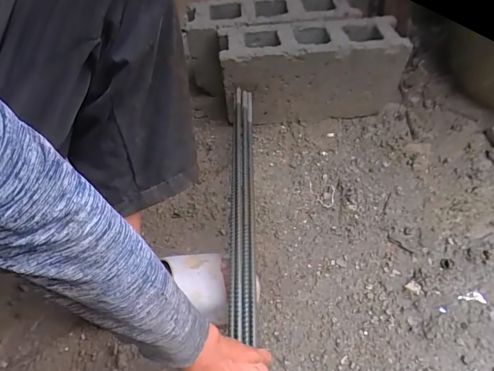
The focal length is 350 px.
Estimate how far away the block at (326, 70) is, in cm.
80.5
